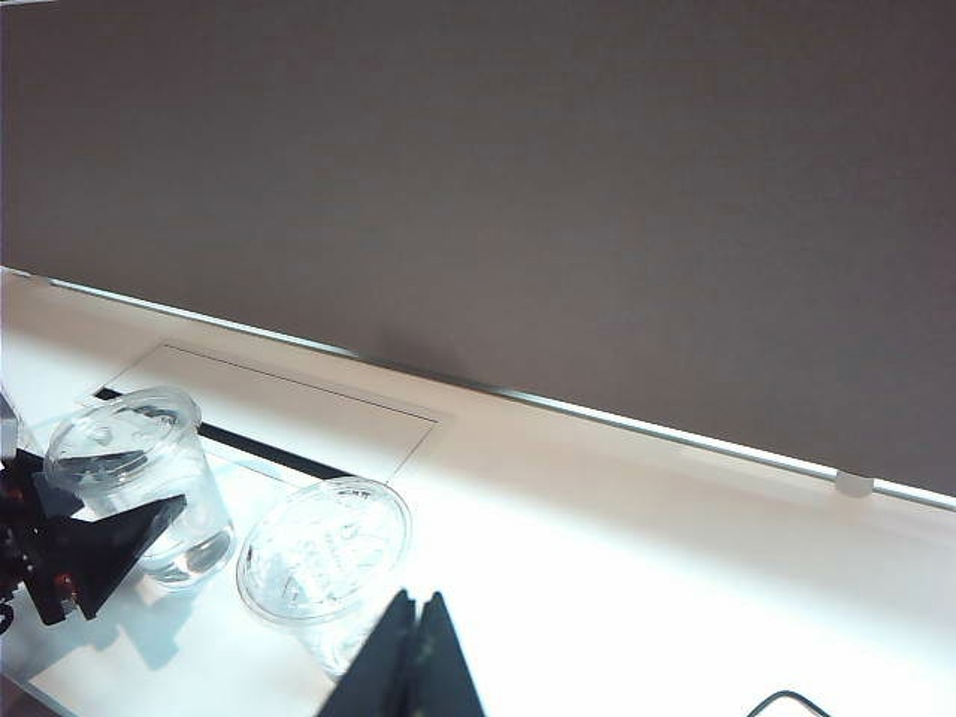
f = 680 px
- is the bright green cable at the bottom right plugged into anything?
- The cable there is black, not green, and neither end is visible in the frame.
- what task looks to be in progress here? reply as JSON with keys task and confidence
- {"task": "handling clear plastic cups on a tabletop, possibly picking up or moving one", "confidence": "medium"}
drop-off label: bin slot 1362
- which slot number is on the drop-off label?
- slot 1362
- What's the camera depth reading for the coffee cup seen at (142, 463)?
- ~44.1 centimetres
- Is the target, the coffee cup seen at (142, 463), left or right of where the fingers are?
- left
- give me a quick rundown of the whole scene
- A white tabletop runs across the lower part of the view, with a dark grey-brown panel standing behind it. Clear plastic cups sit toward the left, and a dark gripper is around one of them. Another pair of dark gripper tips pokes in from the bottom edge, and a thin cable shows at the bottom right.
